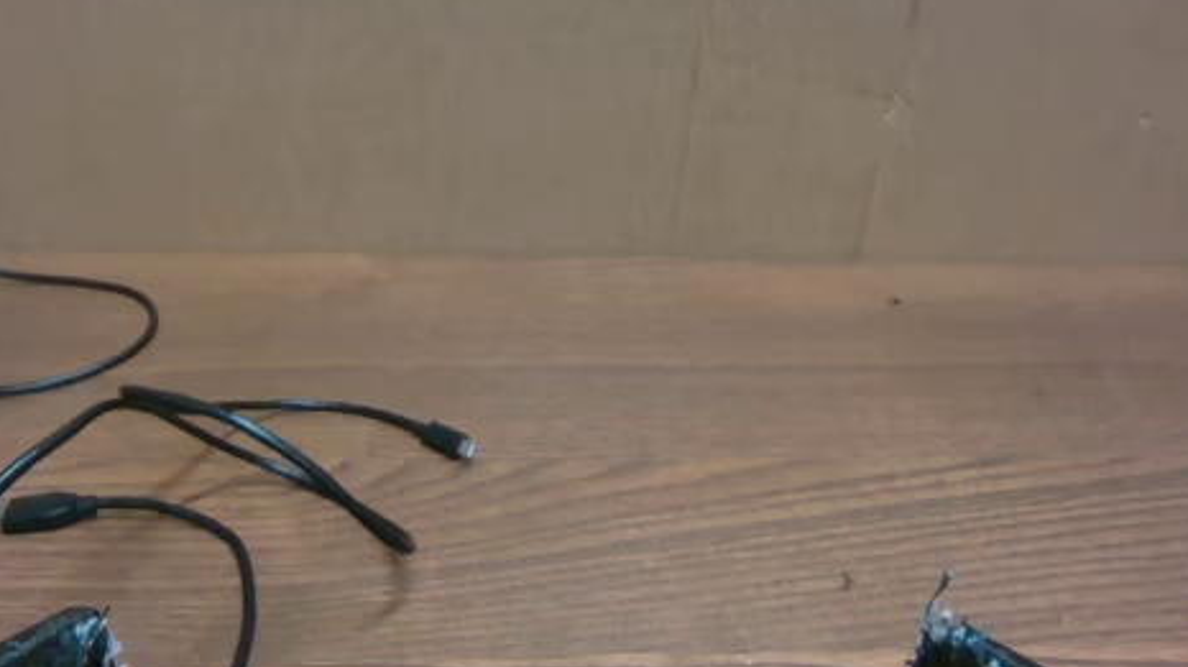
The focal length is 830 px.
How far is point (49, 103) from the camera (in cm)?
55.3
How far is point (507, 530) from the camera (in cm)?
36.1
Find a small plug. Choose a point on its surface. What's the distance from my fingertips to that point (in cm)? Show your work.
Where the fingertips would meet: at (520, 661), depth ≈ 9.5 cm
Small plug: at (47, 509), depth ≈ 35.0 cm
Ahead = object depth - fingertip depth = 35.0 - 9.5 = 25.5 cm
Right of the fingertips ≈ -20.4 cm
Down from the fingertips ≈ 2.7 cm
Total distance = √(ahead² + right² + down²) = √(25.5² + (-20.4)² + 2.7²) = 32.8 cm
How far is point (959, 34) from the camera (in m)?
0.57
